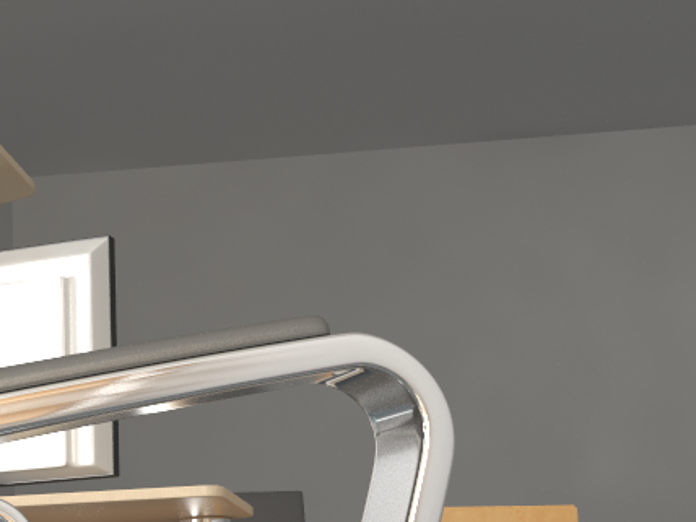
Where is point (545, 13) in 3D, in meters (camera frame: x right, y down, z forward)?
(0.74, -0.92, 5.56)

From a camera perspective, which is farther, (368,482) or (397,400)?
(368,482)

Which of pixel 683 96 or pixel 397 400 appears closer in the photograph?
pixel 397 400

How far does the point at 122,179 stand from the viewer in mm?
6953

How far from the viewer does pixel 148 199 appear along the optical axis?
692 centimetres

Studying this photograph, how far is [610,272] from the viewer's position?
21.8 ft

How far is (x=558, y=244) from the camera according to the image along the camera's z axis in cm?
671

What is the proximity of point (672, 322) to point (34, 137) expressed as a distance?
2986 mm

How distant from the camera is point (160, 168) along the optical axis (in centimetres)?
695

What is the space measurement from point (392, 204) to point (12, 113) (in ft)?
5.89

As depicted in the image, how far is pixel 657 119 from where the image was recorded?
6711 millimetres

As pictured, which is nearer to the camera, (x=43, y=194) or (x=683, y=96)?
(x=683, y=96)

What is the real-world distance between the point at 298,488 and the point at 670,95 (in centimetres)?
239

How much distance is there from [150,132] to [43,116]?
50 cm

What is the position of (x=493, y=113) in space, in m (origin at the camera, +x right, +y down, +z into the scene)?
(0.64, -0.65, 6.52)

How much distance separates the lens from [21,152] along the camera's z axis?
666 centimetres

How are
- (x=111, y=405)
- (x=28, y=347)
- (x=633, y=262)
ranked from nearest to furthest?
(x=111, y=405)
(x=28, y=347)
(x=633, y=262)

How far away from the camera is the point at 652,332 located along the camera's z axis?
657cm

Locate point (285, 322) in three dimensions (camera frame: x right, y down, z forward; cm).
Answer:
(-2, 2, 56)

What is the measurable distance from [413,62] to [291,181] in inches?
46.2

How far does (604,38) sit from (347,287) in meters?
1.69

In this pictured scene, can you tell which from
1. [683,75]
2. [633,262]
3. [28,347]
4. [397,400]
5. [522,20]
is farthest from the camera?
[633,262]

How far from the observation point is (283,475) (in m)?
6.52
